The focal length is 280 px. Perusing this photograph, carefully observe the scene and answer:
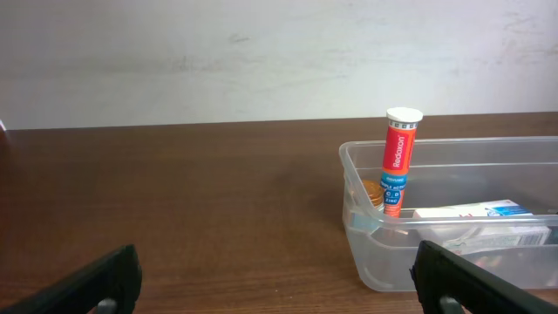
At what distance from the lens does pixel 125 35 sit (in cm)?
53.4

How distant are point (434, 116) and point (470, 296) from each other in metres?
0.656

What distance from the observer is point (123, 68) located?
0.563 metres

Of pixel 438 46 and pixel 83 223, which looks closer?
pixel 83 223

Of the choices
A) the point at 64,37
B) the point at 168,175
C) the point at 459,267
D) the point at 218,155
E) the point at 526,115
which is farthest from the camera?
the point at 526,115

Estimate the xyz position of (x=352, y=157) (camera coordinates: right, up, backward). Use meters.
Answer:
(0.079, 0.000, -0.309)

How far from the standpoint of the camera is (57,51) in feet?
1.780

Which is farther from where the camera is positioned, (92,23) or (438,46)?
(438,46)

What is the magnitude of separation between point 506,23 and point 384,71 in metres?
0.249

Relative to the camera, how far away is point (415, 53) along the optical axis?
0.576m

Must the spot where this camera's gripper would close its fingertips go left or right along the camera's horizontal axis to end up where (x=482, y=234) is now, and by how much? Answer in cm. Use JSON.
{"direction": "right", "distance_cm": 16.1}

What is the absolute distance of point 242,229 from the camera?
0.343 meters

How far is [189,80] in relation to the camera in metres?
0.581

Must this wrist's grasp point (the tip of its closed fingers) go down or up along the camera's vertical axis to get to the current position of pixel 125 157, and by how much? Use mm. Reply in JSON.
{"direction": "up", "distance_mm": 34}

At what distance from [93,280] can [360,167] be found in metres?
0.279

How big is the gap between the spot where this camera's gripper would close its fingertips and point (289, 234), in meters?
0.248

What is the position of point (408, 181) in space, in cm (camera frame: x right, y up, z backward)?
(15.0, -2.8, -33.0)

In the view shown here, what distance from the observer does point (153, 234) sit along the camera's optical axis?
0.338 metres

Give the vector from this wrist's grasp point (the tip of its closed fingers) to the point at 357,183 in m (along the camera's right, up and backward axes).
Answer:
(0.071, 0.010, -0.161)

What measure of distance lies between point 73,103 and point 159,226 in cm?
42.4

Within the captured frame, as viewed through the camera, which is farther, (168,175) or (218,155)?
(218,155)

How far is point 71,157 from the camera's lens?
0.506 m

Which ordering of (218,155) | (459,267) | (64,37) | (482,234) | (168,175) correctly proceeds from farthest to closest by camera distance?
1. (64,37)
2. (218,155)
3. (168,175)
4. (482,234)
5. (459,267)

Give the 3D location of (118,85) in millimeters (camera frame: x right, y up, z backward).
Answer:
(-334, 148, -579)

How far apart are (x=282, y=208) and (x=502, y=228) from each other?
23.4 cm

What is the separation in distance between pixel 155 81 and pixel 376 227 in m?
0.530

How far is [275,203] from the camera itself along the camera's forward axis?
0.385 metres
